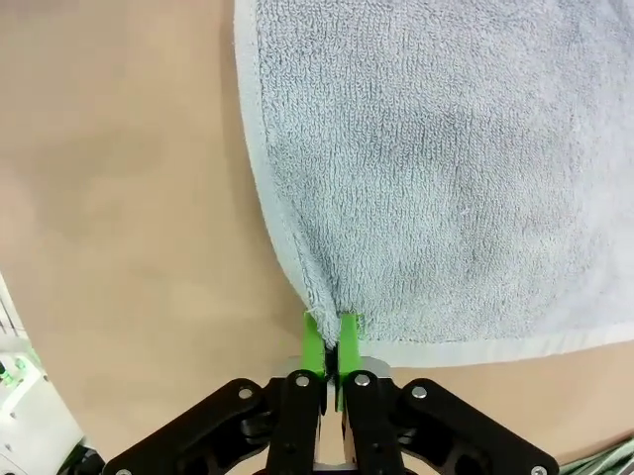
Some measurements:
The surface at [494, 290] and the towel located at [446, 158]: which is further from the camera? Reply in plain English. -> Of the surface at [494, 290] and the towel located at [446, 158], the camera is farther from the surface at [494, 290].
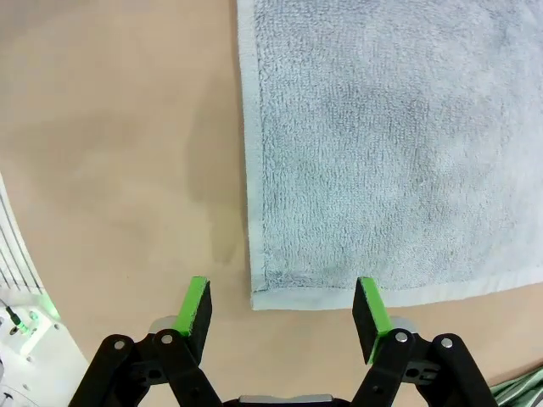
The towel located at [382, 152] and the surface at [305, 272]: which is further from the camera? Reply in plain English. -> Of the towel located at [382, 152] and the surface at [305, 272], the camera is farther from the surface at [305, 272].
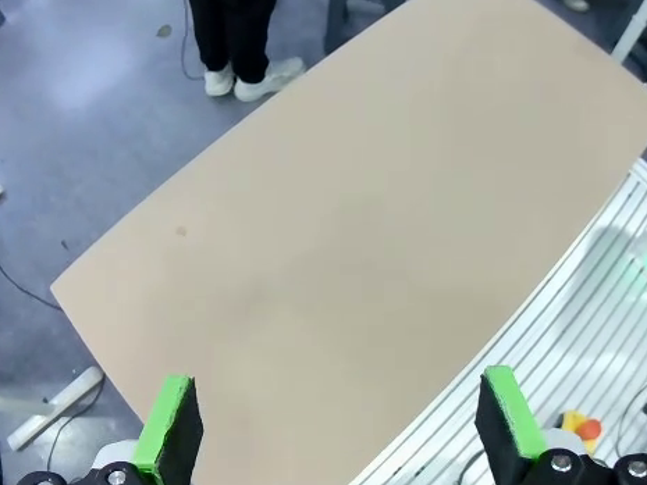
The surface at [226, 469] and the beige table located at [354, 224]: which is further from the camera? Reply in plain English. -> Of the surface at [226, 469] and the beige table located at [354, 224], the camera is farther from the beige table located at [354, 224].
